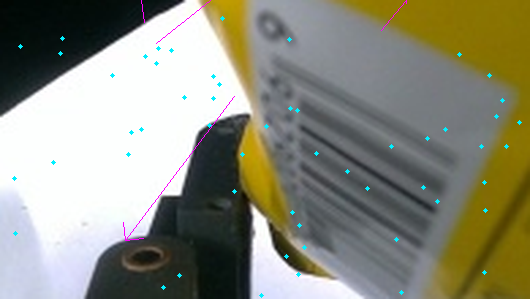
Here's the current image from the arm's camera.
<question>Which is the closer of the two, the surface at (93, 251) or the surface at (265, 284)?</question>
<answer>the surface at (265, 284)</answer>
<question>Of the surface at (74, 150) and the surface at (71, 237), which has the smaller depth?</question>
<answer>the surface at (71, 237)</answer>
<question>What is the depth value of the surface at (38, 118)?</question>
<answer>37.7 cm</answer>
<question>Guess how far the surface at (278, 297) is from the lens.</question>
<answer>23.4 cm</answer>
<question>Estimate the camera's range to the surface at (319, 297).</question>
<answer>22.8 cm</answer>
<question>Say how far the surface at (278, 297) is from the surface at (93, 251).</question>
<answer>10.0 cm</answer>
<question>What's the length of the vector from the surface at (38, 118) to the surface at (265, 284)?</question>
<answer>21.3 cm</answer>
